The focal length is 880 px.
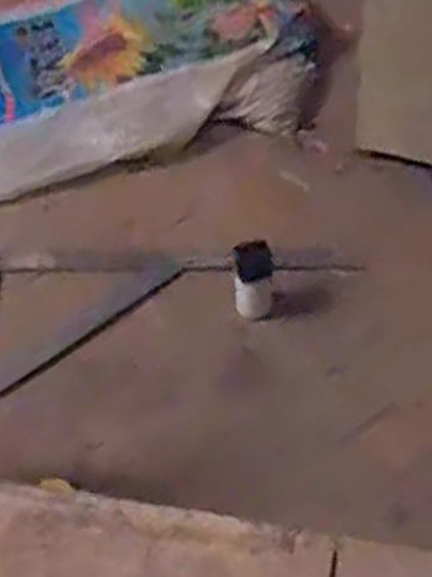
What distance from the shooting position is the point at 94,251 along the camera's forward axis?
4.418 ft

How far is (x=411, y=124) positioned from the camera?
141.5cm

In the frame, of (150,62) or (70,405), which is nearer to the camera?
(70,405)

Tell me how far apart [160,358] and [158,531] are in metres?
0.714

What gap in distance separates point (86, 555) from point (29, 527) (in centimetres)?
5.0

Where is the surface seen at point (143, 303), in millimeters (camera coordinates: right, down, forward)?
(-109, 23, 1323)

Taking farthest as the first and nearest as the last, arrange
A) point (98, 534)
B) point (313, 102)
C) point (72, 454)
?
point (313, 102) > point (72, 454) > point (98, 534)

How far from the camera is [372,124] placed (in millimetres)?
1433

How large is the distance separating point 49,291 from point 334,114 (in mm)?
532

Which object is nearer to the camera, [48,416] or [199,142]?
[48,416]

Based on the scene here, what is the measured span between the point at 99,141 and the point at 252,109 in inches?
10.40

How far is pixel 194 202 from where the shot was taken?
1.419 m

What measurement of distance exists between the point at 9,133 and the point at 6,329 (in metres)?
0.373

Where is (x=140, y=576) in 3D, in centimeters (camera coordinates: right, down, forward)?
(-5.0, 19.4, 57.5)

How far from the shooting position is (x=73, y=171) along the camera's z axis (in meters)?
1.564

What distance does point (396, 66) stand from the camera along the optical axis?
4.492 feet

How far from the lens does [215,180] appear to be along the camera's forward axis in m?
1.459

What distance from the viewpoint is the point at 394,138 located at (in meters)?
1.442

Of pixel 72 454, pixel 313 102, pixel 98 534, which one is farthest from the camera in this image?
pixel 313 102

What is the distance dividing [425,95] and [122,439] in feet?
2.205

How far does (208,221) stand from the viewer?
4.718 feet

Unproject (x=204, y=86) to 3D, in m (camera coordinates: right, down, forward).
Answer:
(-0.021, -0.331, 1.509)
